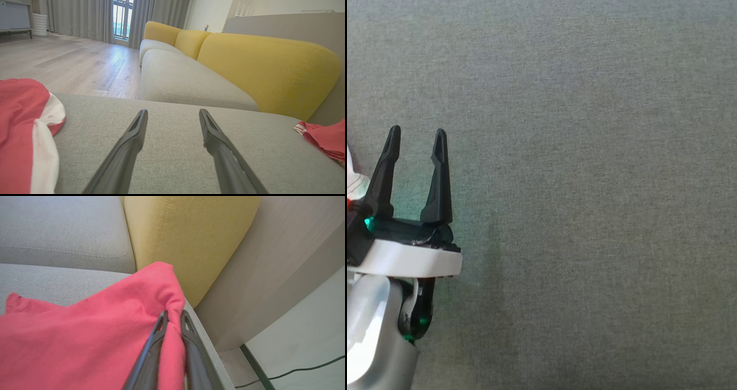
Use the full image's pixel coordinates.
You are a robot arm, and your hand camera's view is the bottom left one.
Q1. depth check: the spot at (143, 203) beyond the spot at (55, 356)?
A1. yes

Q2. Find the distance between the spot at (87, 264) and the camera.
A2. 370 mm

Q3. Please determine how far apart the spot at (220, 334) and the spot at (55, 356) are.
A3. 547 mm

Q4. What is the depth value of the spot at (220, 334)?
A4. 561 mm

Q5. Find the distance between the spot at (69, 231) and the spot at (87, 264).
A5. 118 mm

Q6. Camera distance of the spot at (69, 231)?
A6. 374 mm

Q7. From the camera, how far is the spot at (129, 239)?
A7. 536 mm

